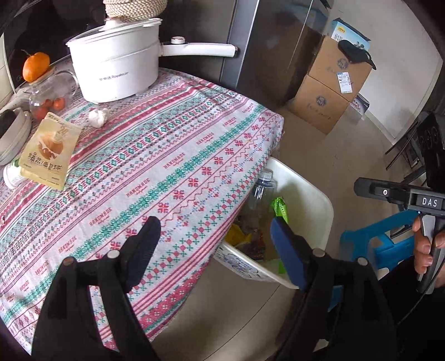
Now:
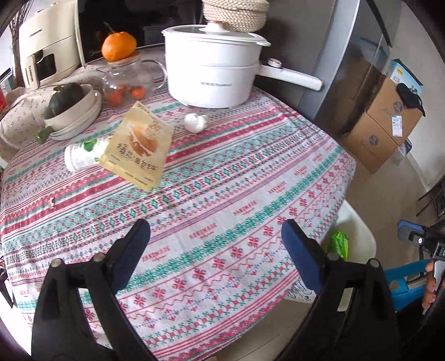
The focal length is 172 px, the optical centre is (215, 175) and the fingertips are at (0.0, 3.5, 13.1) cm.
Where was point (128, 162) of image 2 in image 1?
[37, 167]
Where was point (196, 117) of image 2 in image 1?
[96, 112]
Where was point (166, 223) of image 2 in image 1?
[72, 215]
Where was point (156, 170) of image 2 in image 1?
[61, 169]
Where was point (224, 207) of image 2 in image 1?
[118, 190]
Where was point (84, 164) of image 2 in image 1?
[17, 180]
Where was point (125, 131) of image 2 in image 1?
[35, 141]
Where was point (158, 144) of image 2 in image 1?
[64, 145]
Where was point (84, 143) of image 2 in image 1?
[14, 161]
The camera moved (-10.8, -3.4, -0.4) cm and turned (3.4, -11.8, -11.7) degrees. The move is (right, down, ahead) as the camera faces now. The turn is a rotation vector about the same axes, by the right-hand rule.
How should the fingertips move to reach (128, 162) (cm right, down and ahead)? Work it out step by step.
Match in image 1: (37, 167)
Lens distortion: too large to triangulate
Depth by eye: about 20.7 cm
Right of the camera: about -11.6 cm
Down from the camera: about -1.7 cm
Offset = (right, down, depth) - fingertips = (-11.6, -1.7, 20.7) - (0.0, 3.5, 13.1) = (-11.6, -5.2, 7.6) cm
Between the fingers? no
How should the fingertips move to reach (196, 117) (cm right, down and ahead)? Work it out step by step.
Match in image 1: (96, 112)
Lens distortion: too large to triangulate
Depth by eye: about 30.5 cm
Right of the camera: about -3.6 cm
Down from the camera: about -10.7 cm
Offset = (right, down, depth) - fingertips = (-3.6, -10.7, 30.5) - (0.0, 3.5, 13.1) = (-3.6, -14.2, 17.4) cm
Between the fingers? no
